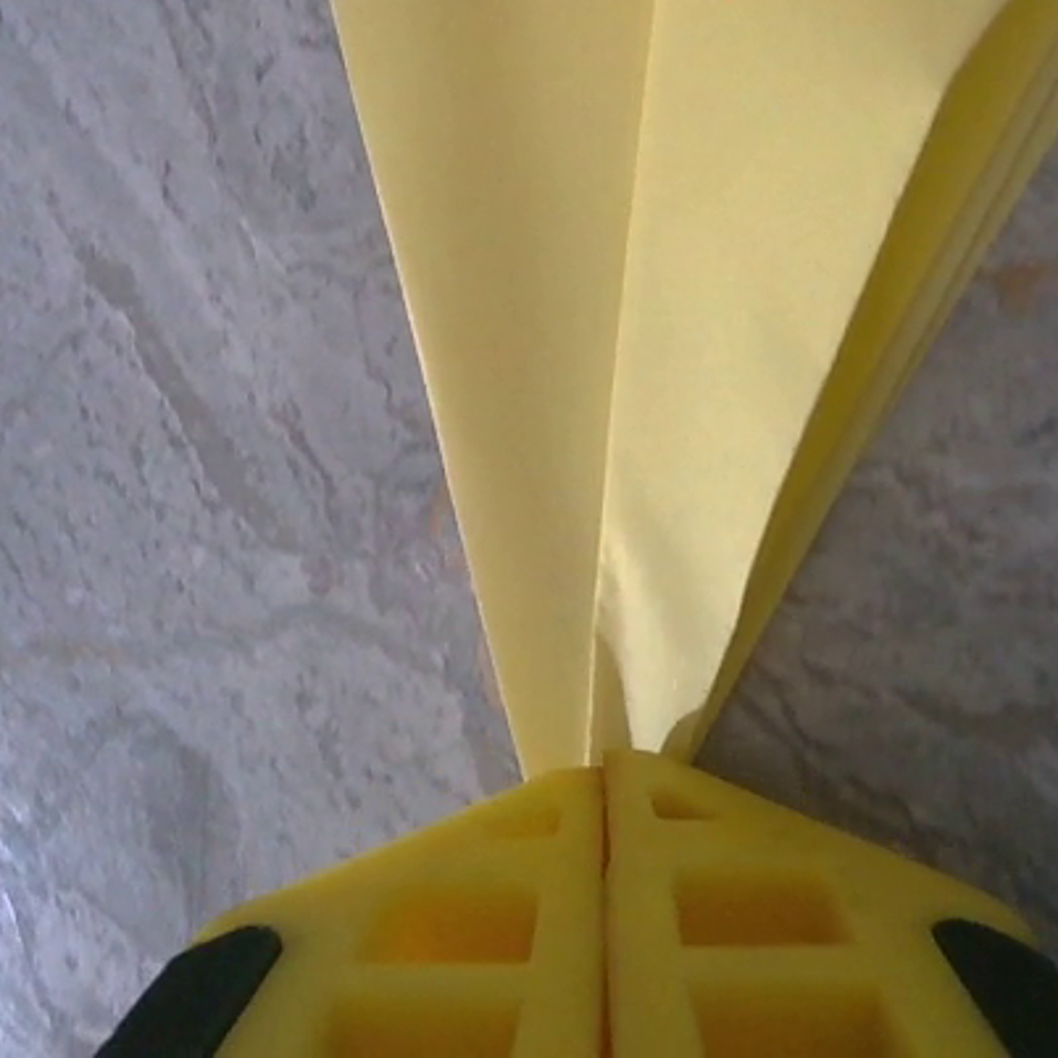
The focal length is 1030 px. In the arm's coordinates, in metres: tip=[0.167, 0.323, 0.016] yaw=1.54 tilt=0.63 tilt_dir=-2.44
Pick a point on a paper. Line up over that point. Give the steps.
Paper: at (717, 69)
Going straight down, the gripper lands at: (621, 805)
Error right in the image ≈ 0.012 m
Error up in the image ≈ 0.065 m
Image right, in the arm's axes = (cos(yaw), sin(yaw)) = (cos(1.54), sin(1.54)) = (0.031, 1.000)
Image up, in the arm's axes = (-sin(yaw), cos(yaw)) = (-1.000, 0.031)
Move = error right × image right + error up × image up = 0.012 × (0.031, 1.000) + 0.065 × (-1.000, 0.031) = (-0.065, 0.014) m
Target = tip + move = (0.167, 0.323) + (-0.065, 0.014) = (0.102, 0.337) m
Distance to move = √((-0.065)² + 0.014²) = 0.066 m
Already lined up (within 0.02 m)? 0.066 ≥ 0.02, so no
